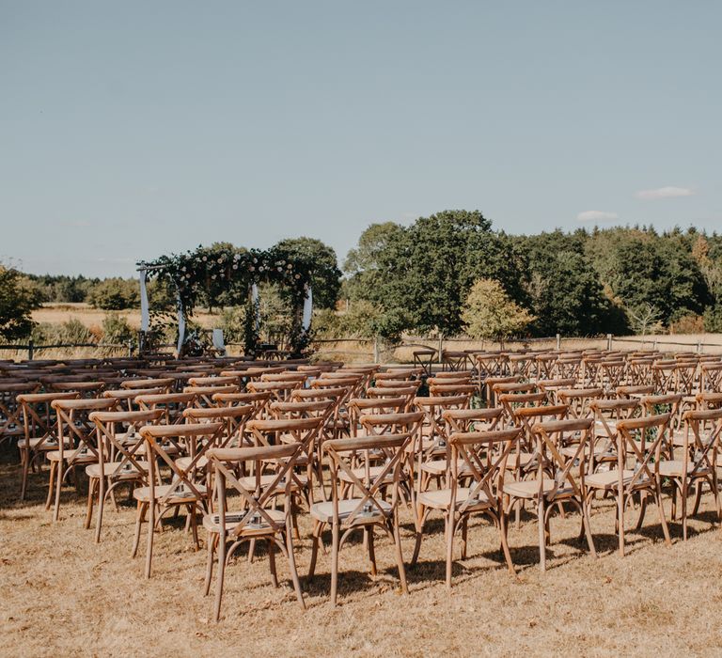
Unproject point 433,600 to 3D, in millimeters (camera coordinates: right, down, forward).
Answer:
(459, 1709, 4445)

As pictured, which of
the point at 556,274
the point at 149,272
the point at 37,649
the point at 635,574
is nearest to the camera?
the point at 37,649

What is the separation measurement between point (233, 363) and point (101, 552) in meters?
6.82

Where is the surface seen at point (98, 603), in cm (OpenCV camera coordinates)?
(-164, 172, 440)

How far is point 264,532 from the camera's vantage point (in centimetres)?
430

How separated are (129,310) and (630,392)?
43058 millimetres

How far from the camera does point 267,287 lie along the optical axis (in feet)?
92.8

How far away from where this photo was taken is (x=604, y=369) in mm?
13625

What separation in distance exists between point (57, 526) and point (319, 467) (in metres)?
2.28

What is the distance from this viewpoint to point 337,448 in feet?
14.2

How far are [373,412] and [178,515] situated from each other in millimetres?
2096

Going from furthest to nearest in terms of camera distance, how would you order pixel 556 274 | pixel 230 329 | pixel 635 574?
pixel 556 274 > pixel 230 329 > pixel 635 574

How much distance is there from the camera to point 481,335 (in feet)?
88.8

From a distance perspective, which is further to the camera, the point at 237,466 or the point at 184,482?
the point at 237,466

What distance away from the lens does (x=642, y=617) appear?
4215 mm

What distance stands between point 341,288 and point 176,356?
178 ft

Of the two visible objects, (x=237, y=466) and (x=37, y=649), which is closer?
(x=37, y=649)

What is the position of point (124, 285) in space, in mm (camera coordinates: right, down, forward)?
(-17054, -3153, 50875)

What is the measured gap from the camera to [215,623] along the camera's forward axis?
409 centimetres

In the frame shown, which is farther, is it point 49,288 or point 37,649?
point 49,288

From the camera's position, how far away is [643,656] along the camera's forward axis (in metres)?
3.74

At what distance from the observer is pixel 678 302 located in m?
58.2

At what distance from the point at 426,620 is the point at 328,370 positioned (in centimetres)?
629
